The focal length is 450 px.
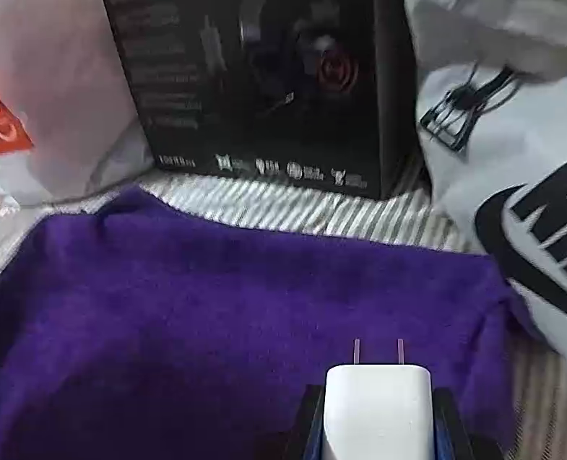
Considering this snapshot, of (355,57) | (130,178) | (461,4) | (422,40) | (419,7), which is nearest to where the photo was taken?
(461,4)

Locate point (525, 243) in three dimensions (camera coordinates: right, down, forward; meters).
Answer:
(0.105, 0.004, 0.174)

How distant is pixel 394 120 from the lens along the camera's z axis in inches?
10.78

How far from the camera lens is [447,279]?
20.0 centimetres

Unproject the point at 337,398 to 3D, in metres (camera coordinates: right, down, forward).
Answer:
(0.012, 0.040, 0.099)

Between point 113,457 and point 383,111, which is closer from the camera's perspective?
point 113,457

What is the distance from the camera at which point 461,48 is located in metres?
0.207

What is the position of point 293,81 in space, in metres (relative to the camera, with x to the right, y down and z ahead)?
(0.003, -0.094, 0.271)

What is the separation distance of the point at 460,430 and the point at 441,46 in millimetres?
200

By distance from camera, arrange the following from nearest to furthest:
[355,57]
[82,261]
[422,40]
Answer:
[422,40]
[355,57]
[82,261]

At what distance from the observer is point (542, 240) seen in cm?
16.4

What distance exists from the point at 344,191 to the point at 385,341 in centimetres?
13.4

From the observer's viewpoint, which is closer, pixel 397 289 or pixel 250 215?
pixel 397 289

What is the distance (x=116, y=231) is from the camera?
11.32 inches

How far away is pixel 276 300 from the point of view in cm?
24.4

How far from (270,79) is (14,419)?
0.879ft

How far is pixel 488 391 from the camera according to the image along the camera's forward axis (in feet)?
0.501

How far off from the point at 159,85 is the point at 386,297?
23.5cm

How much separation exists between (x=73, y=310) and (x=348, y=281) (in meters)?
0.189

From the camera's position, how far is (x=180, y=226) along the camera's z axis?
0.877ft

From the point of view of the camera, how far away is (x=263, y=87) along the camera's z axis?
0.934 feet

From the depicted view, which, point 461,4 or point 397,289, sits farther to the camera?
point 397,289

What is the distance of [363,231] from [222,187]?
127 mm
